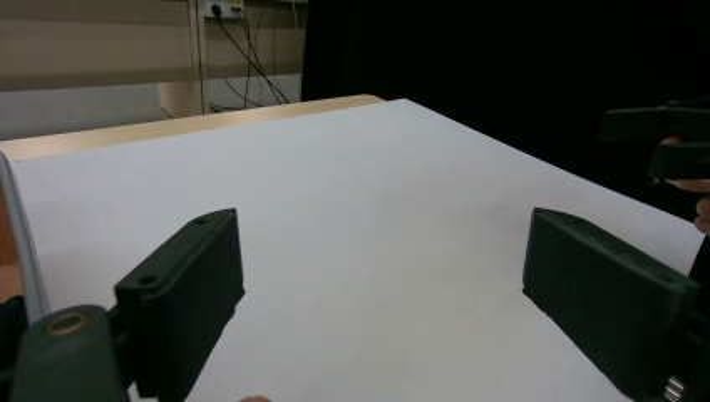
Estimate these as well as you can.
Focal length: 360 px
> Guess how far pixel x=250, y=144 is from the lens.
480 millimetres
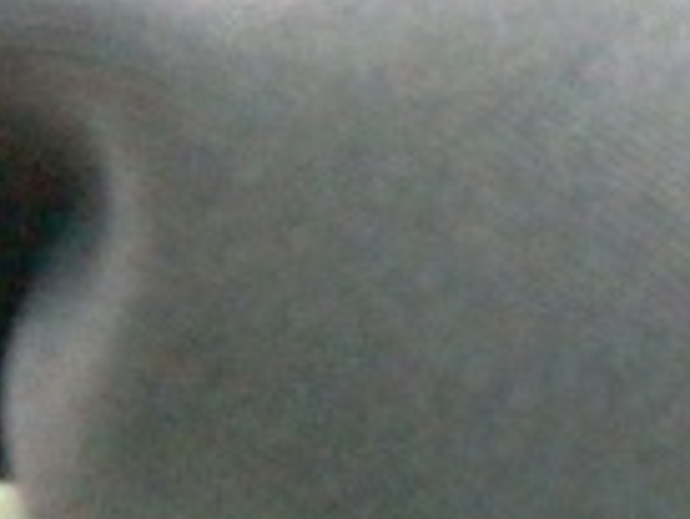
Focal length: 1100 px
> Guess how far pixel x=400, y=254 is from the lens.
60 millimetres
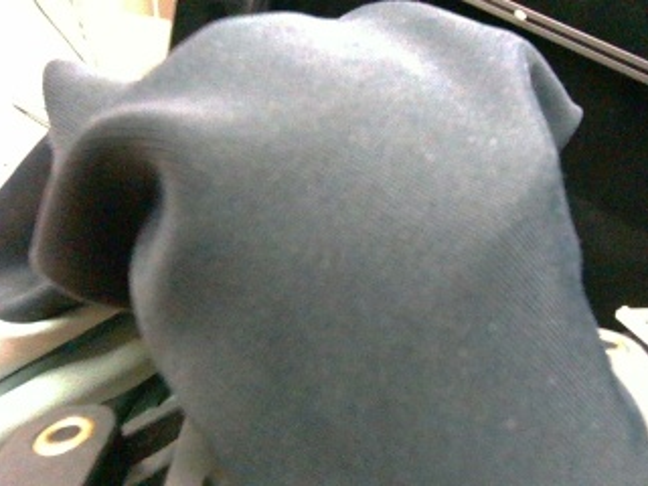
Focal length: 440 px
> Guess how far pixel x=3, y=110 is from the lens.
1513 millimetres
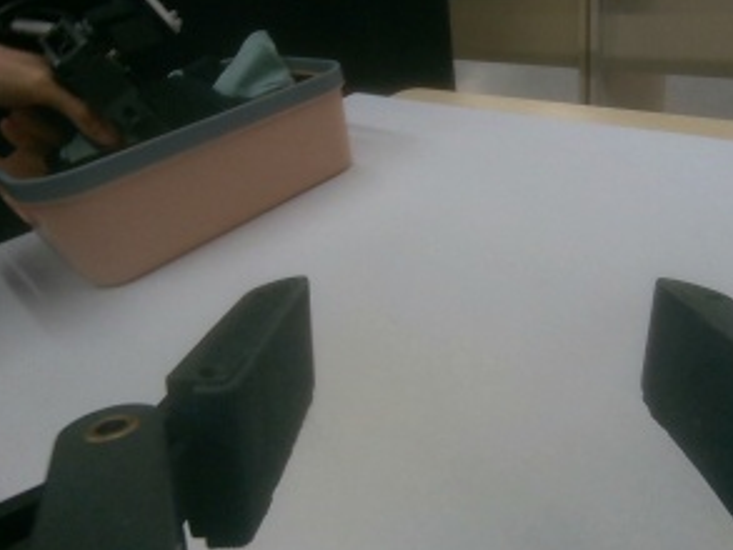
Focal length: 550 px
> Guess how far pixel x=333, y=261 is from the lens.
386 millimetres
